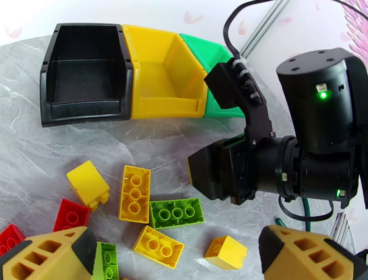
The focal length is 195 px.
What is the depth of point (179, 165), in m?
0.274
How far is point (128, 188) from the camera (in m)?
0.214
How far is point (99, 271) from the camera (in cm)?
13.3
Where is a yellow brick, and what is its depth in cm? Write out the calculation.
Location: (134, 193)
Endpoints: (121, 193), (150, 195)
Size in the image = √((150 − 121)² + (195 − 193)²) = 29 px
True size ≈ 3.2 cm
Distance = focal length × true size / size in the image = 195 × 3.2 / 29 = 21.5 cm
